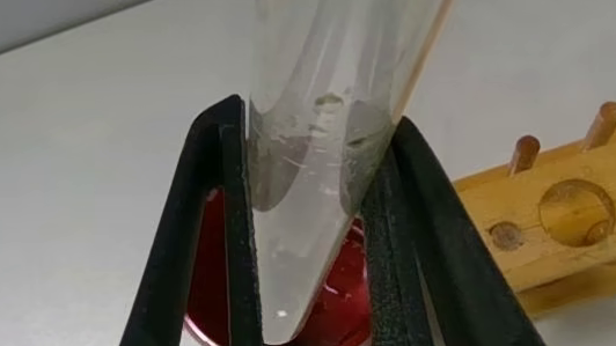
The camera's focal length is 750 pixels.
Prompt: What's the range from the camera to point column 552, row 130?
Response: 350 mm.

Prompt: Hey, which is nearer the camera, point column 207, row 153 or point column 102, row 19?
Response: Point column 207, row 153.

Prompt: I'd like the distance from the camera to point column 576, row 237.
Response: 244 mm.

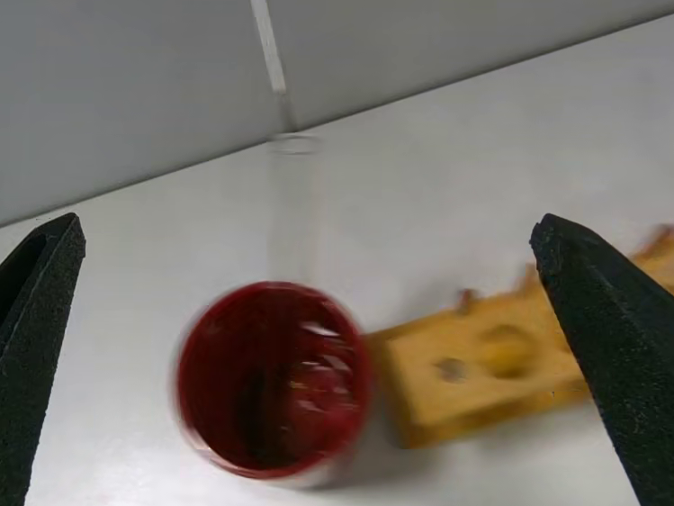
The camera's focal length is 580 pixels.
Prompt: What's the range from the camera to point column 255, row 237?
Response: 370 mm.

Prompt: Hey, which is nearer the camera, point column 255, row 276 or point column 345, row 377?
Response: Point column 345, row 377.

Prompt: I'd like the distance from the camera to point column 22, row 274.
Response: 93 mm.

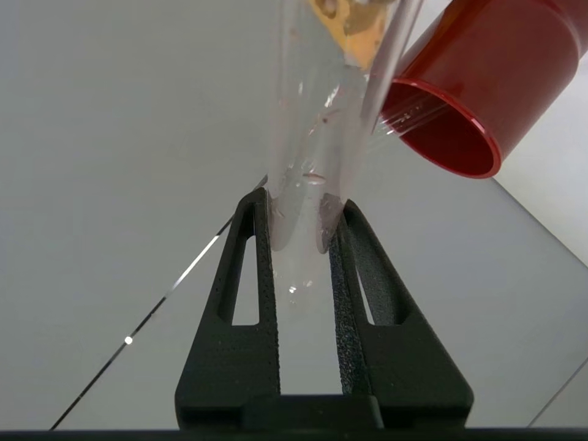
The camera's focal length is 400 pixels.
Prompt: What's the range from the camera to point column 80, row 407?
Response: 424 mm.

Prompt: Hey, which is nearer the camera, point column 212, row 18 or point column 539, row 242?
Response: Point column 212, row 18.

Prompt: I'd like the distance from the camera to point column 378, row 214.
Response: 436 mm.

